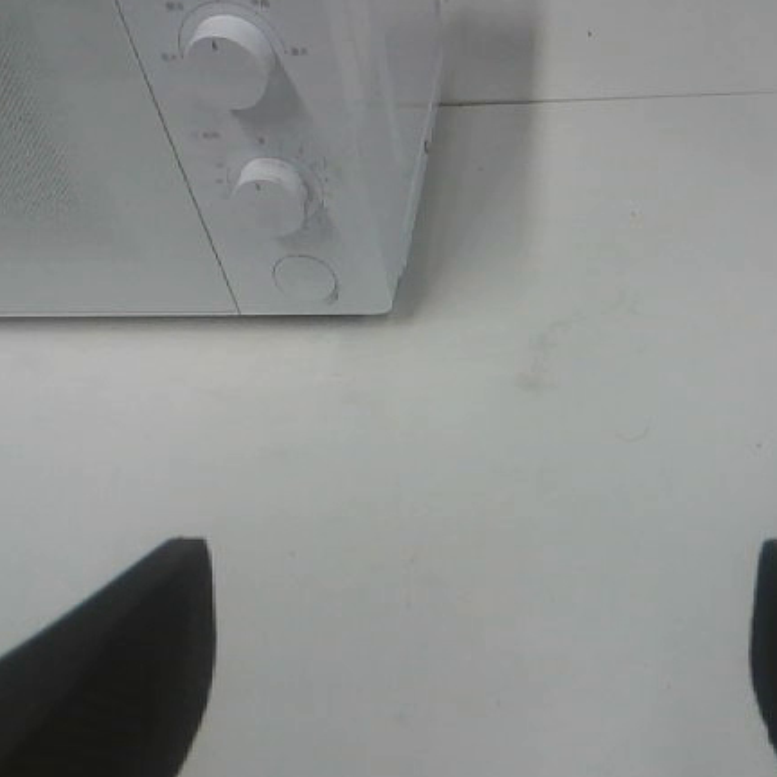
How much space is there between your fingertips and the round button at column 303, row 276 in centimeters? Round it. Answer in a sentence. The round button at column 303, row 276 is located 41 centimeters from the end effector's fingertips.
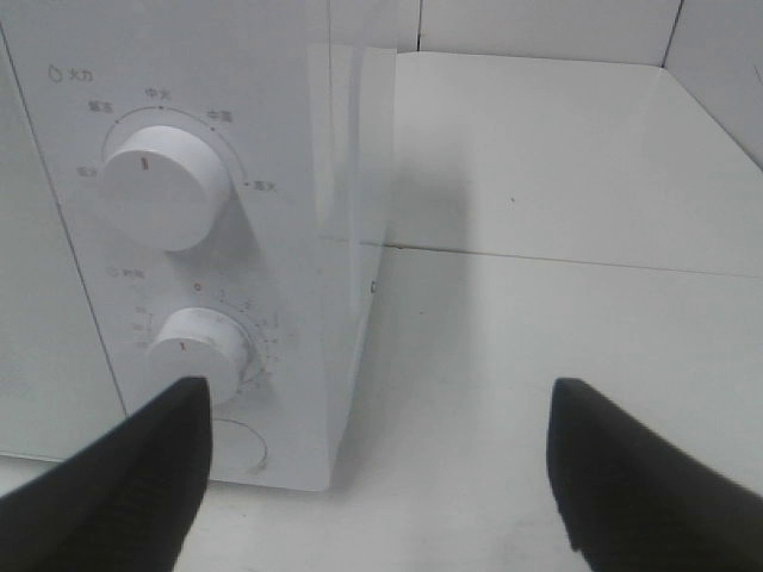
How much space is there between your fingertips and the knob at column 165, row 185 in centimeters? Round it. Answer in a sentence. The knob at column 165, row 185 is located 11 centimeters from the end effector's fingertips.
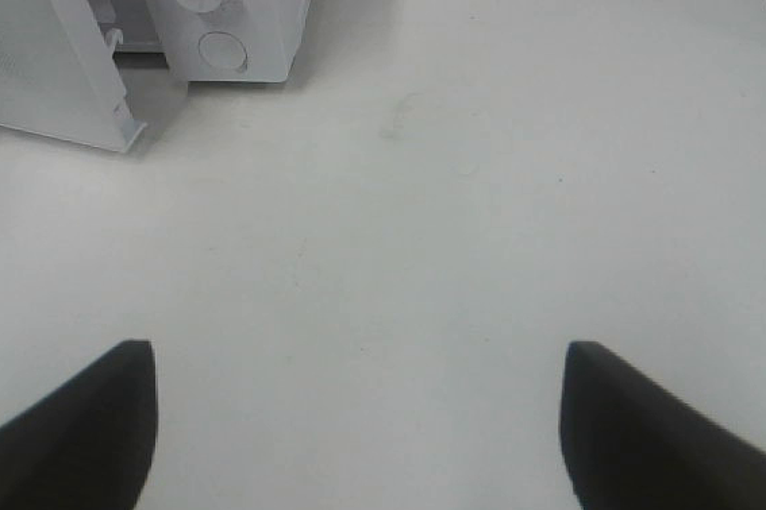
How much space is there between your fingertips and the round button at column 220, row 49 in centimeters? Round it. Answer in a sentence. The round button at column 220, row 49 is located 43 centimeters from the end effector's fingertips.
